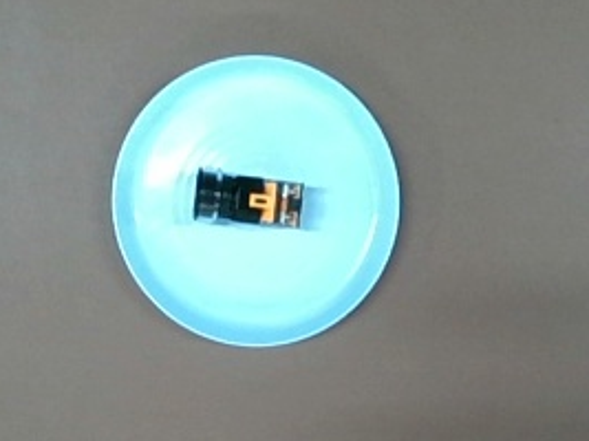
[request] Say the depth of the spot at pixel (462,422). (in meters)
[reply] 0.577 meters
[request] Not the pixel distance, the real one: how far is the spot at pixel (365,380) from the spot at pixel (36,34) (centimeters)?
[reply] 31.4 centimeters
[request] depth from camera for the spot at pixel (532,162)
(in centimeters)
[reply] 57.7 centimeters
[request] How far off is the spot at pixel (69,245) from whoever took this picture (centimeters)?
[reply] 58.1 centimeters
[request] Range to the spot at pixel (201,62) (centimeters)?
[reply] 58.1 centimeters
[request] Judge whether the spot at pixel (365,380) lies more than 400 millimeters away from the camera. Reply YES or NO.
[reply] YES
